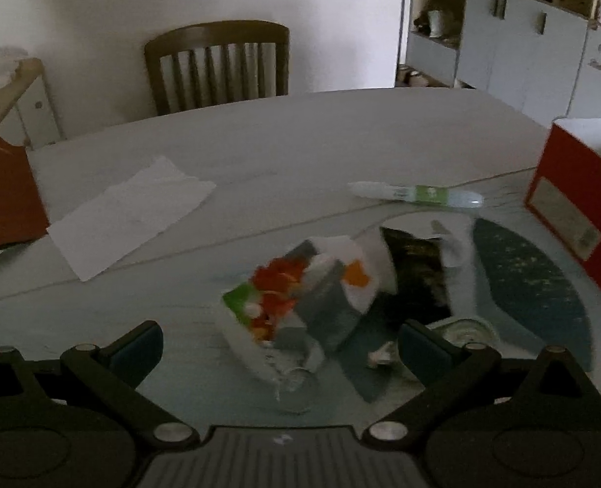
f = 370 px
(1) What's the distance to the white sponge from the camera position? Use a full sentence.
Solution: I can't tell, because I don't see any white sponge.
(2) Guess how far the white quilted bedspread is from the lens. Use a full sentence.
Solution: I can't tell, because I don't see any white quilted bedspread.
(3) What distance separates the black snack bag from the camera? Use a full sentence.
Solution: The distance from the camera to the black snack bag is 25cm.
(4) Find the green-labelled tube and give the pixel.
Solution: (418, 194)
